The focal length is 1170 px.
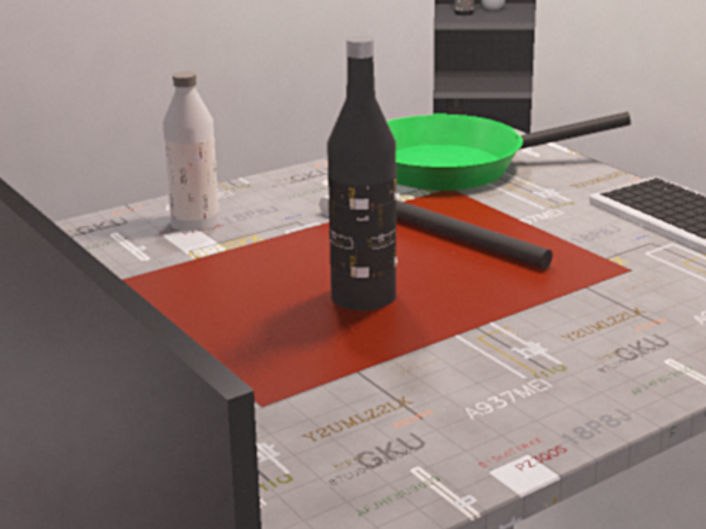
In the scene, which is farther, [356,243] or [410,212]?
[410,212]

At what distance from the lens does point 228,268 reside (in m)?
1.423

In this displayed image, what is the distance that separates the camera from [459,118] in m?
1.816

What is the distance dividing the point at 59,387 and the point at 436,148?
2.845ft

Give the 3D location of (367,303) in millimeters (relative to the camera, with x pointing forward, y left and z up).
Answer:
(1309, -17, -44)

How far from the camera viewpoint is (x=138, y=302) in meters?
0.900

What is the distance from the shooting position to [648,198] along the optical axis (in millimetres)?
1564

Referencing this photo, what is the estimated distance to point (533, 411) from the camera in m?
1.114

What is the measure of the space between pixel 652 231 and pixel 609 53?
0.433 m

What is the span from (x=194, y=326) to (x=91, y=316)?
330 mm

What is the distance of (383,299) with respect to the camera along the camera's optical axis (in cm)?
131.5

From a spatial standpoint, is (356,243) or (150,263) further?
(150,263)

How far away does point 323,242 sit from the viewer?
4.882ft

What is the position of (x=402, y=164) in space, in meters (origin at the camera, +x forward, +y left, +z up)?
(1.626, -0.069, 0.140)

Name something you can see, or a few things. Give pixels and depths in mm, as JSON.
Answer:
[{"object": "bottle", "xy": [190, 158], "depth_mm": 1489}, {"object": "pan", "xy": [471, 147], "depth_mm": 1802}]

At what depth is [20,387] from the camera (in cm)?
120.7

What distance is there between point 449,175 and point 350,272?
0.379m
